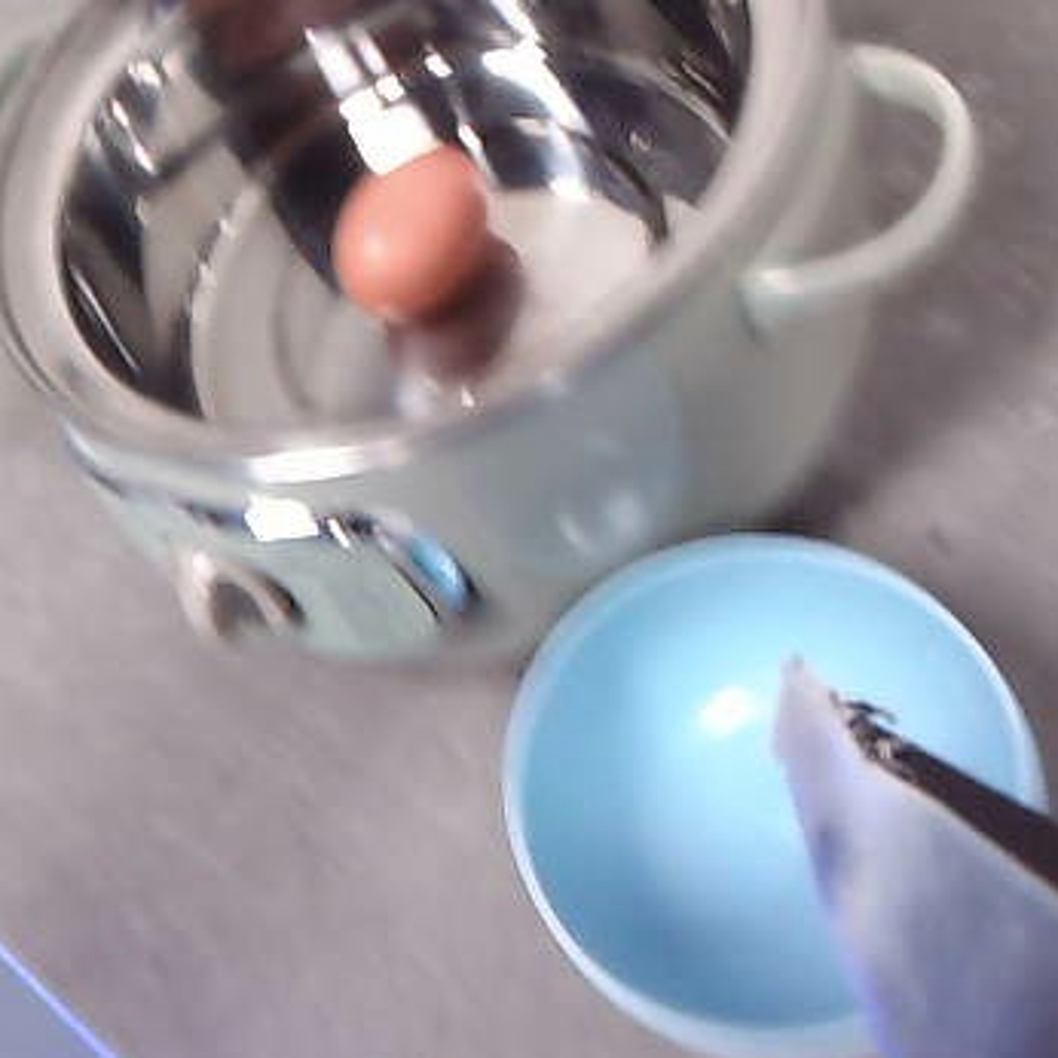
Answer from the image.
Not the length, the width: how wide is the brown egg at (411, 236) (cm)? Approx. 4.8 cm
